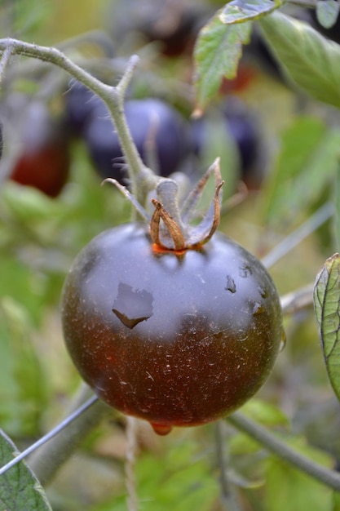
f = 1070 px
From the image, the width of the small green leaflet seen at column 217, row 56 is estimated at 1.2 centimeters.
The dark purple tomato seen at column 170, row 326 is approximately 5.0 centimeters in width.
The width of the dried calyx seen at column 178, row 215 is 1.8 centimeters.
The actual distance between the dried calyx seen at column 178, row 215 and the dark purple tomato seen at column 170, row 326 is close to 2.8 centimeters.
The distance between the lens and the dark purple tomato seen at column 170, row 326 is 23.7 centimeters.
